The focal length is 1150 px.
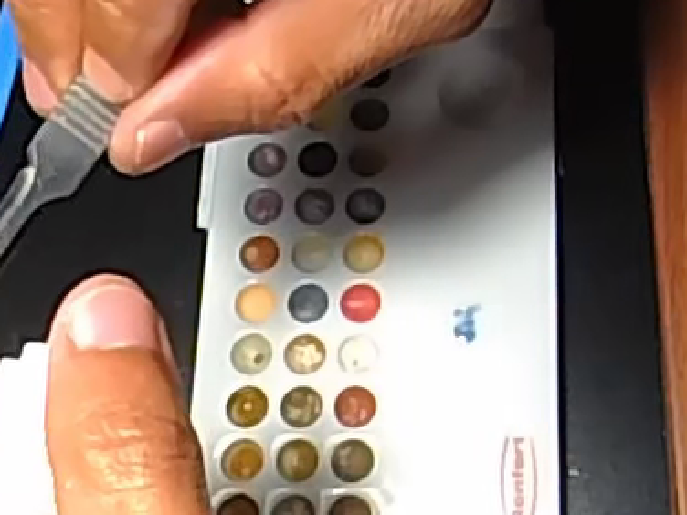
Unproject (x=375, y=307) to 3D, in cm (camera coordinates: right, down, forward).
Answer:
(0.9, 1.3, 29.9)

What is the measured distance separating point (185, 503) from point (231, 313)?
0.481 ft

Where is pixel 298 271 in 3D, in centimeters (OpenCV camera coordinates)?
(-1.1, 0.4, 30.5)

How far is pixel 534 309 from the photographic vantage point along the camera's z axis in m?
0.290

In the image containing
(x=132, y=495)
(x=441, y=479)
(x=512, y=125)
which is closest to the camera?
(x=132, y=495)

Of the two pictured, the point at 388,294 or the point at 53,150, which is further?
the point at 388,294

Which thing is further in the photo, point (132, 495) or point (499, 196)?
point (499, 196)

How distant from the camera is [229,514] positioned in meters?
0.284

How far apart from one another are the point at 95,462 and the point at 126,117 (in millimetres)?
59

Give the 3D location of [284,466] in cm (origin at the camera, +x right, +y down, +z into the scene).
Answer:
(-1.4, 5.2, 28.7)

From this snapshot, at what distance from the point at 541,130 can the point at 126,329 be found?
16.6 cm

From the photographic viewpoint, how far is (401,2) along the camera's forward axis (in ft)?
0.631

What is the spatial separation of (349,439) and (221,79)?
0.414 feet

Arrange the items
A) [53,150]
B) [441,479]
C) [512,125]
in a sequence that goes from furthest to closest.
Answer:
[512,125]
[441,479]
[53,150]

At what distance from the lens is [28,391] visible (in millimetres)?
184

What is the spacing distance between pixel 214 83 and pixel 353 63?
2.3 cm

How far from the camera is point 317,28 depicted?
189mm

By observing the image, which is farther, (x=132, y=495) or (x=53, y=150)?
(x=53, y=150)

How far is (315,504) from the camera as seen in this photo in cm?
28.2

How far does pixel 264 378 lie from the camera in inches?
11.66

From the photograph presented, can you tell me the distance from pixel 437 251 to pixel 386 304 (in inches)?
0.77

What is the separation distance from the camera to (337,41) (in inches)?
7.51

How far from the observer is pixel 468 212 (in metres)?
0.305
